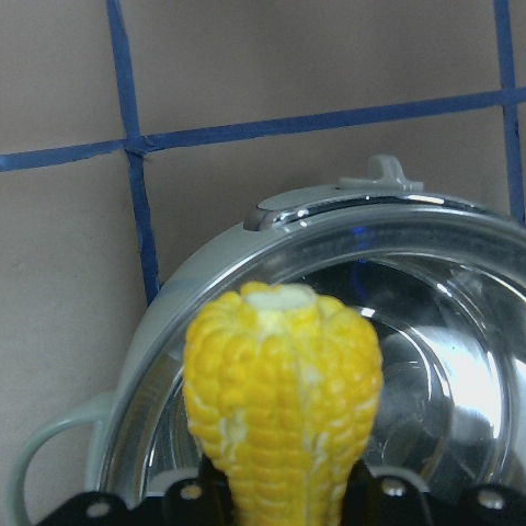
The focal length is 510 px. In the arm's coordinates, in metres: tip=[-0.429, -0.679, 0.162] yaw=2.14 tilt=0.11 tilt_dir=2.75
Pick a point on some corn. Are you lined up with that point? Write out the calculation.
Corn: pixel (283, 362)
Going straight down, the gripper lands at: (273, 447)
Offset right in the picture ≈ -0.003 m
Offset up in the picture ≈ 0.036 m
Picture right, in the arm's axes = (cos(yaw), sin(yaw)) = (cos(2.14), sin(2.14)) = (-0.539, 0.842)
Picture up, in the arm's axes = (-sin(yaw), cos(yaw)) = (-0.842, -0.539)
Move = offset right · picture right + offset up · picture up = -0.003 · (-0.539, 0.842) + 0.036 · (-0.842, -0.539) = (-0.029, -0.022) m
Target = tip + move = (-0.429, -0.679) + (-0.029, -0.022) = (-0.458, -0.701) m
Distance to move = √((-0.029)² + (-0.022)²) = 0.036 m
Lined up (within 0.02 m)? 0.036 ≥ 0.02, so no
